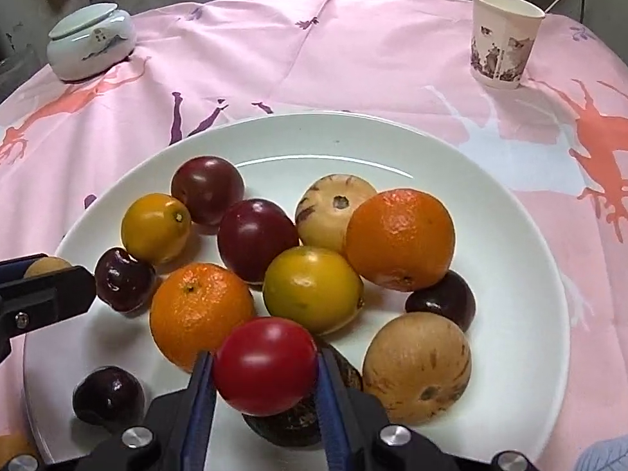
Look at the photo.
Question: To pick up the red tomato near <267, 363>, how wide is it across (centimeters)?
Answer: roughly 3.0 cm

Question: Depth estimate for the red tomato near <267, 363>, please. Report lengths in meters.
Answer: The camera is 0.106 m from the red tomato near <267, 363>.

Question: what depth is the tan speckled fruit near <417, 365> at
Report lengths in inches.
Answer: I'd estimate 4.8 in.

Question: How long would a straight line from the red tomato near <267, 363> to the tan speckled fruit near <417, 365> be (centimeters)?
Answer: Just about 5.4 cm.

